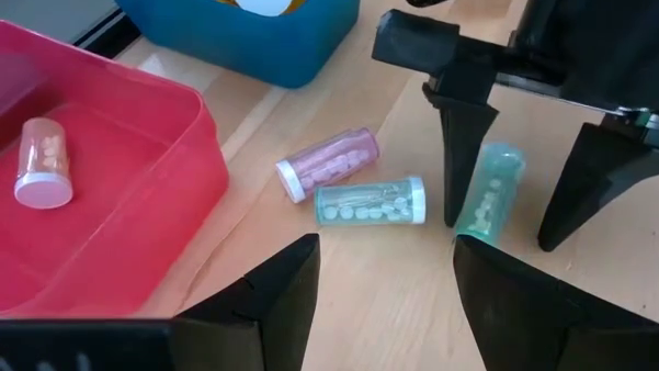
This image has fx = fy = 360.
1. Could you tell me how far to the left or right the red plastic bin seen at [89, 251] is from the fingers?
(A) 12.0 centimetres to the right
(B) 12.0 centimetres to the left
(B)
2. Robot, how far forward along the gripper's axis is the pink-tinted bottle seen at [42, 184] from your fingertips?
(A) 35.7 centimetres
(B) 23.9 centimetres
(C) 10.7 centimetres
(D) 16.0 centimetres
(C)
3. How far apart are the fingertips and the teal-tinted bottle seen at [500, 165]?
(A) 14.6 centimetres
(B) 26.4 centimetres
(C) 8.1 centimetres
(A)
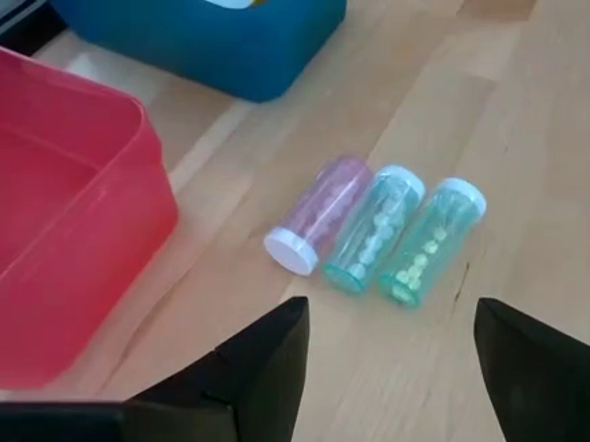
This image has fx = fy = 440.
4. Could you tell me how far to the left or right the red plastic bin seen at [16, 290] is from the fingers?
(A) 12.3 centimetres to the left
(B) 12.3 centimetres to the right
(A)
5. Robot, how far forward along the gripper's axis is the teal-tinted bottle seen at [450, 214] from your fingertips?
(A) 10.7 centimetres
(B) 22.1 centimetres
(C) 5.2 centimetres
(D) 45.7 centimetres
(A)
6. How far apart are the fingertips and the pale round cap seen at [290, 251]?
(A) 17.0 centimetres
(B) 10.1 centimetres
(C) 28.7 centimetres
(B)
